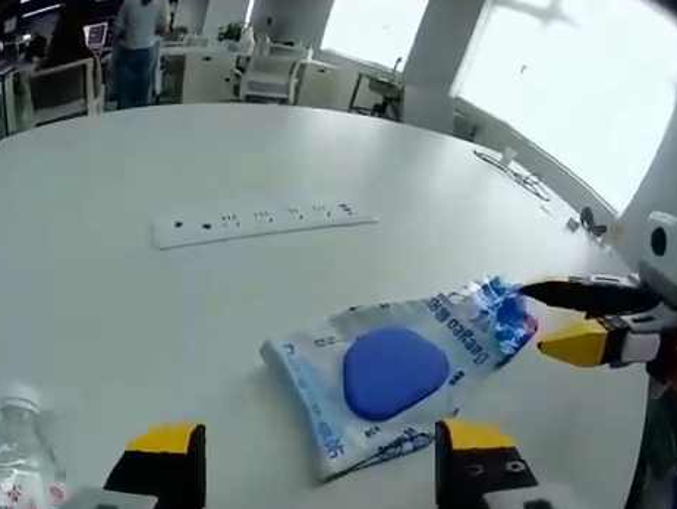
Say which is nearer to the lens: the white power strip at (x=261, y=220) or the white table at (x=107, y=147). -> Going with the white power strip.
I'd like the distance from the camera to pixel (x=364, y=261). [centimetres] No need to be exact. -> Around 36 centimetres.
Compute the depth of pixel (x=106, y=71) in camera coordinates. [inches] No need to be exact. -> About 66 inches from the camera.
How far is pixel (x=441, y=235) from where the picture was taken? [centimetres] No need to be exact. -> Roughly 48 centimetres.
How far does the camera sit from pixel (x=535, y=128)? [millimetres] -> Around 1892 millimetres.
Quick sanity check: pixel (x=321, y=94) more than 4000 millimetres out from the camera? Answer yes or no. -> no
